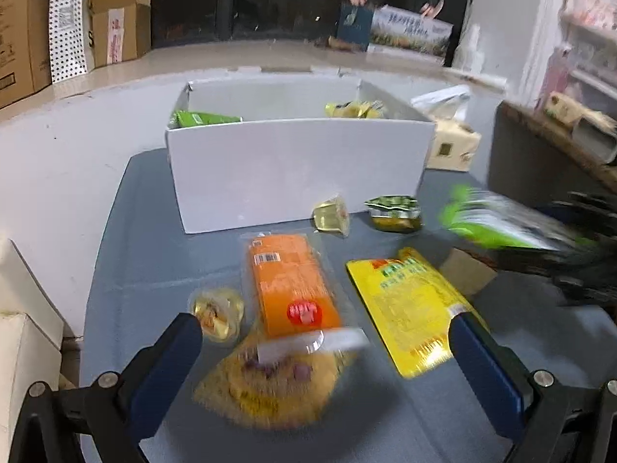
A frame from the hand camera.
### Which would be the incorrect pick if the instruction was 'take the one on the left in this view', the small green packet at (395, 212) or the jelly cup?
a: the small green packet b: the jelly cup
a

### If a person looks straight into the lens, is the jelly cup on their left side relative to the yellow pouch?
a: no b: yes
a

### Reading the picture as a north-up map, is the orange pack further north than the small green packet at (395, 212)?
a: yes b: no
b

### A person stands across from the camera looking straight at it. To that person, is the orange pack on the left or right side of the small green packet at (395, 212)?
a: left b: right
b

### Does nudging the orange pack on its left side, as the camera sees it, move it closer or farther, relative to the yellow pouch?
a: closer b: farther
a

